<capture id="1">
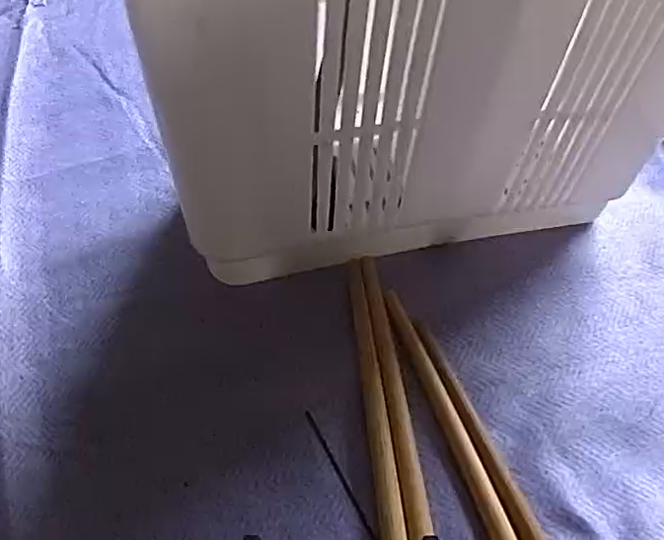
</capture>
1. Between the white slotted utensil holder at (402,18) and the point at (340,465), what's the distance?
10.8 centimeters
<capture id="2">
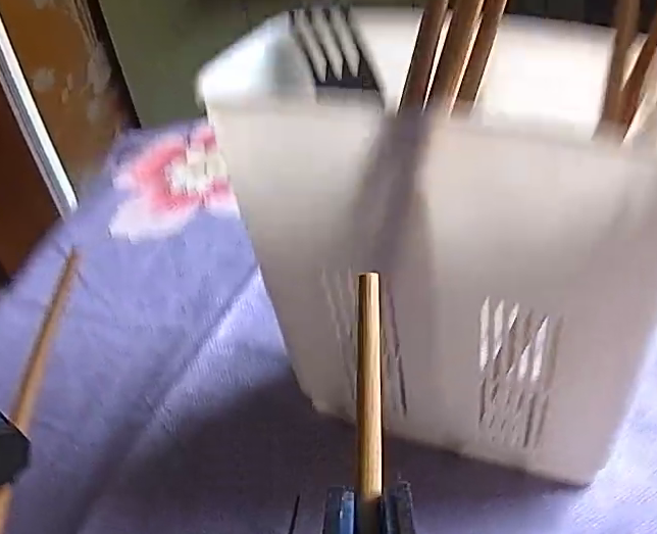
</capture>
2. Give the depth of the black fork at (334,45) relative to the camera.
21.2 centimeters
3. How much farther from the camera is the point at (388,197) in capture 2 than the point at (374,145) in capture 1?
3.3 centimeters
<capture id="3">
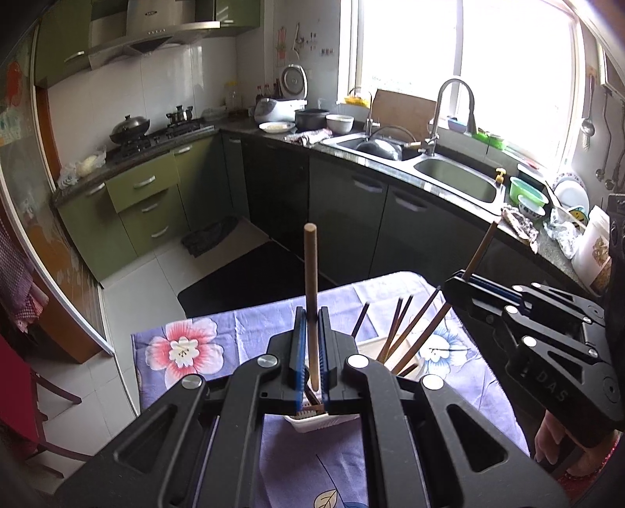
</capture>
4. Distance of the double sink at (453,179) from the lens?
96.6 centimeters
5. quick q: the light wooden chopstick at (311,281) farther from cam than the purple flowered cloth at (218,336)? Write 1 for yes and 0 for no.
0
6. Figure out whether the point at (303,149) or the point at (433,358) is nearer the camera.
The point at (433,358)
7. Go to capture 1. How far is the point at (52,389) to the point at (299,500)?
7.8 centimeters
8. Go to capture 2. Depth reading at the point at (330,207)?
18.4 centimeters
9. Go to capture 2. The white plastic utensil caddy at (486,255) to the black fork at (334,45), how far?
9.6 centimeters
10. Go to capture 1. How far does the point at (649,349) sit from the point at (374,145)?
11.0 centimeters
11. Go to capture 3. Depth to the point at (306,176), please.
111.3 centimeters
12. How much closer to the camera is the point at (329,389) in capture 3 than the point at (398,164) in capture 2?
8.9 centimeters
